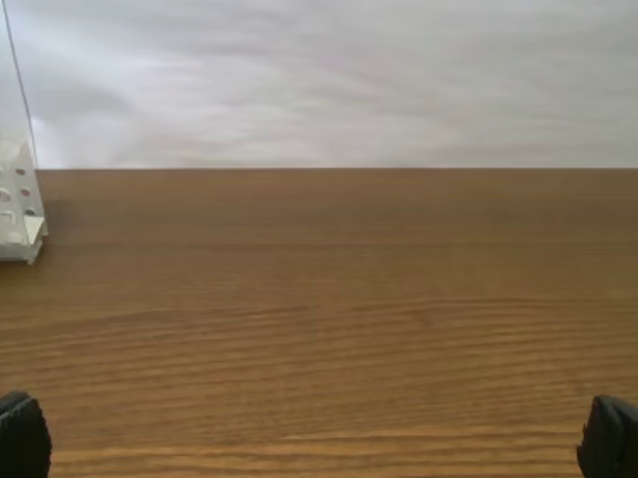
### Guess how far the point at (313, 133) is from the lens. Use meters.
It's 0.624m away.

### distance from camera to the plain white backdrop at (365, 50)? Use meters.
Depth: 0.582m.

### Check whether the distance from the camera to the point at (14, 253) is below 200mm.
nope

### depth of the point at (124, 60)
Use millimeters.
The depth is 558mm.

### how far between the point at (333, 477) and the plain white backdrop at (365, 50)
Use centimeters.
About 43.7cm apart.

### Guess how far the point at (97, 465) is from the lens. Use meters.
I'd say 0.286m.

